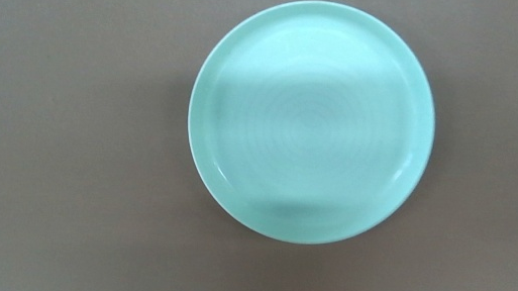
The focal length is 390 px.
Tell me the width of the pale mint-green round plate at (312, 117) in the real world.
0.186 meters
